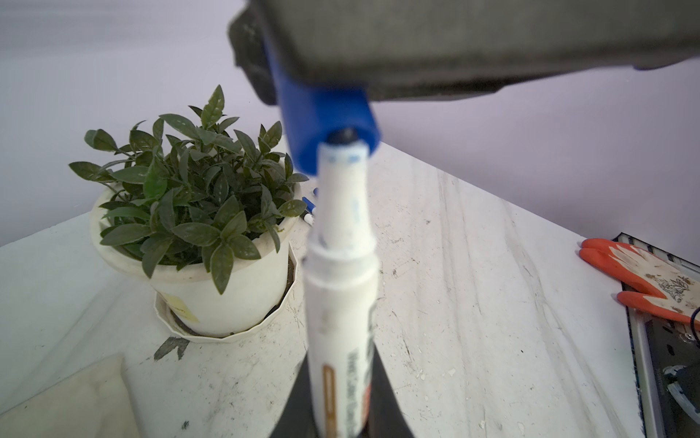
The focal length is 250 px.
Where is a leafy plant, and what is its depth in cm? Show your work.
Position in the image: (198, 198)
Endpoints: (165, 114), (230, 274)
Span in the image = sqrt((230 - 165)^2 + (274 - 114)^2) = 173 px
Physical span: about 11.5 cm
Depth = focal length * physical span / span in the image = 250 * 11.5 / 173 = 16.6 cm
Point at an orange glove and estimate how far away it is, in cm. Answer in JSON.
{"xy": [625, 260], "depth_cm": 41.0}
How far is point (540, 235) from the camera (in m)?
0.463
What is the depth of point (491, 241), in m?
0.436
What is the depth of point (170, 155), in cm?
18.9
